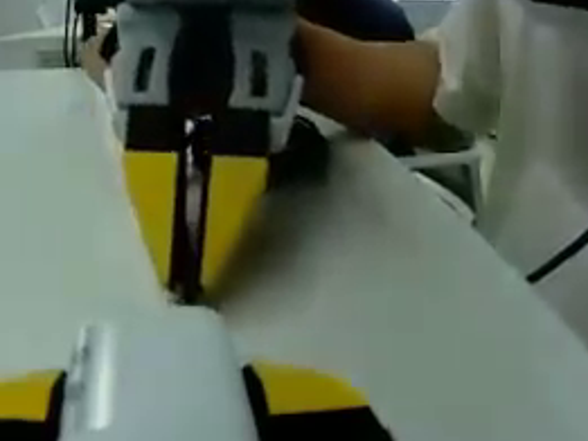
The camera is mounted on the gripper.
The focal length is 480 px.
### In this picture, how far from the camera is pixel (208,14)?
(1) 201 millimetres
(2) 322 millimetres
(1) 201 millimetres

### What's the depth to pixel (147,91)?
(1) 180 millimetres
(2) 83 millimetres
(1) 180 millimetres

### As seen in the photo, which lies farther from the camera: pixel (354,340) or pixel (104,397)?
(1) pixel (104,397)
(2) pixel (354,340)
(2) pixel (354,340)

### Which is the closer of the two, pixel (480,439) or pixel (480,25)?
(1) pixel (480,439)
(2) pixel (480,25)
(1) pixel (480,439)

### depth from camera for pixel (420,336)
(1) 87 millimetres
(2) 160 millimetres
(2) 160 millimetres

